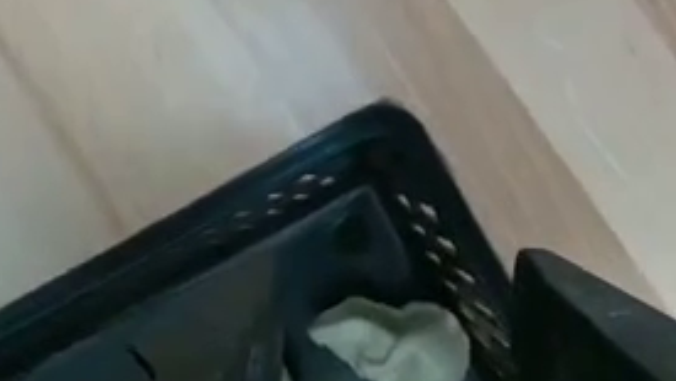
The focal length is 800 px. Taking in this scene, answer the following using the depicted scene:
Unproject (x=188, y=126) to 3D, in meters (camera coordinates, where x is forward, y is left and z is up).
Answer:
(0.188, 0.035, 0.015)

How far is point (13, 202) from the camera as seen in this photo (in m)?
0.194

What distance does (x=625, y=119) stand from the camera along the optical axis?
0.585 ft

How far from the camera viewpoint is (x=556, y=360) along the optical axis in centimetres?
9.2

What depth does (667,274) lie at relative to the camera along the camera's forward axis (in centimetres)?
18.2

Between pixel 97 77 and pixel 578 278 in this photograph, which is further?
pixel 97 77

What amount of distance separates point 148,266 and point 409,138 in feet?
0.174

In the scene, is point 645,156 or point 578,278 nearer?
point 578,278

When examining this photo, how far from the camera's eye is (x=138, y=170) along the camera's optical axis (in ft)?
0.624

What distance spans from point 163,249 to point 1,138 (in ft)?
0.256

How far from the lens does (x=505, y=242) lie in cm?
18.5

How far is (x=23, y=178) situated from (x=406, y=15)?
0.324 feet

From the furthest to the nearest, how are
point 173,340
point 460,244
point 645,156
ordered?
1. point 645,156
2. point 460,244
3. point 173,340

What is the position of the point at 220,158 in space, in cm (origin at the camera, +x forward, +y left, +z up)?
(18.8, 2.8, 0.8)

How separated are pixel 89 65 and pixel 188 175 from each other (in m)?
0.035

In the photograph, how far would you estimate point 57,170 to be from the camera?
0.192 metres

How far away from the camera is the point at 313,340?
7.38 inches

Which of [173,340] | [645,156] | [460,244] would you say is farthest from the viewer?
[645,156]

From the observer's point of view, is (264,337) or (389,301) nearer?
(264,337)

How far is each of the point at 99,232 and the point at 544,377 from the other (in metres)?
0.127

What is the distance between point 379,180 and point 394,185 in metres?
0.012

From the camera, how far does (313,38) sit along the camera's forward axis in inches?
7.18

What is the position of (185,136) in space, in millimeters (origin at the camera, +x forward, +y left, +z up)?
(188, 36, 13)
